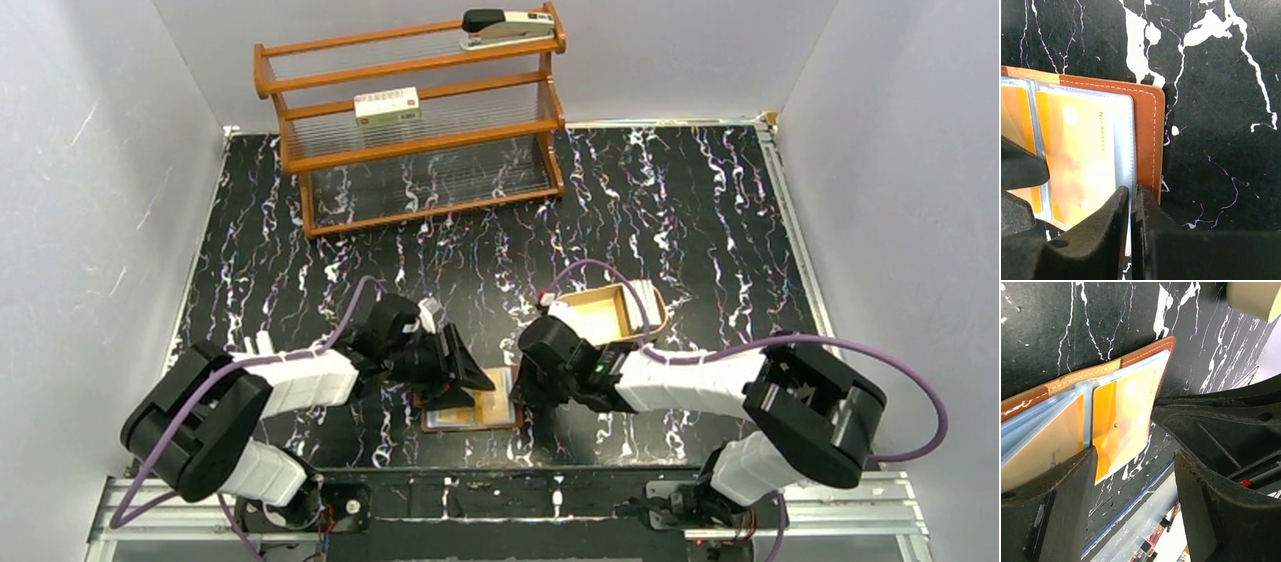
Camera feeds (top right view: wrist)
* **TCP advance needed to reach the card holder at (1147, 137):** 1.2 centimeters
